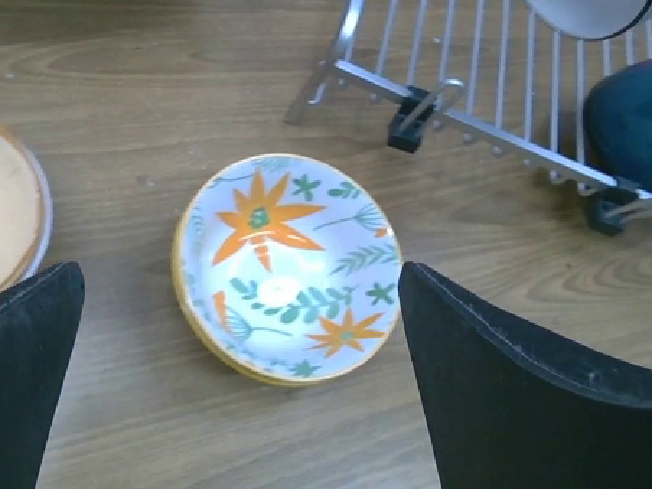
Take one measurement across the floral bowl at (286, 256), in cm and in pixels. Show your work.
True size ~ 12.1 cm
Edges: (287, 155), (287, 384)
Apparent size = 384 - 155 = 229 px
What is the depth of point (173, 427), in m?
0.303
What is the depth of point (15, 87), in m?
0.352
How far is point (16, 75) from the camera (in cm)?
35.5
